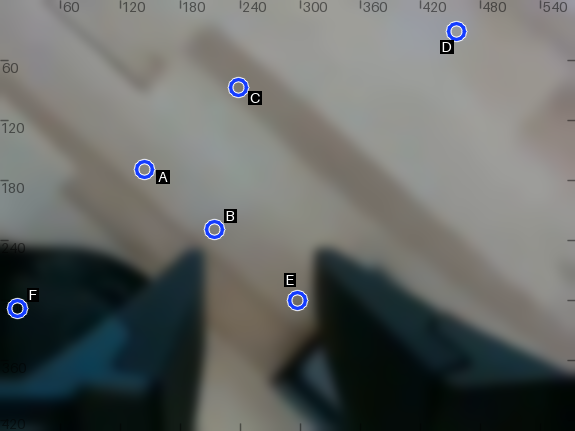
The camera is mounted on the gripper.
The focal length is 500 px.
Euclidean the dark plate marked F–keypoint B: 3.6 inches
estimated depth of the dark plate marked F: 8.1 inches
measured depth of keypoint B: 8.3 inches
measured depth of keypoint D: 8.3 inches
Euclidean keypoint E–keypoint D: 5.0 inches
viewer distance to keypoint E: 8.3 inches
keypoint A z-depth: 8.3 inches
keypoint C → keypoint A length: 2.1 inches
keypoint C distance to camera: 8.3 inches
